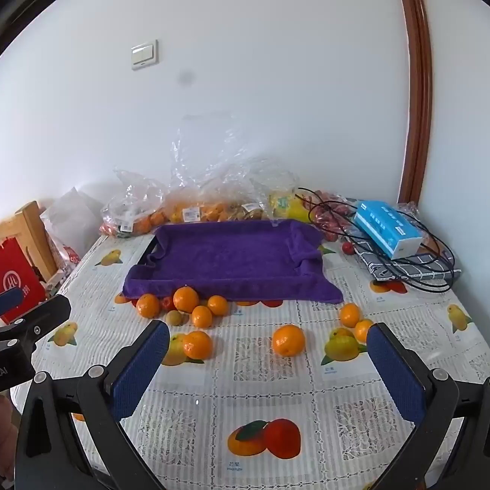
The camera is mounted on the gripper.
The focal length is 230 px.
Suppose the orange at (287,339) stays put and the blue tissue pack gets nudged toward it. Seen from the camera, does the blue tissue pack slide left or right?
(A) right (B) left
B
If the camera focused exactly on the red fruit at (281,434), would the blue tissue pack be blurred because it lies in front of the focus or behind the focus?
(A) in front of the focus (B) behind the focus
B
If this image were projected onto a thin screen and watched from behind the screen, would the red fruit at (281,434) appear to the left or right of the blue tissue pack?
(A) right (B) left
A
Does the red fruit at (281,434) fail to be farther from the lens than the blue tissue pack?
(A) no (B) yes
B
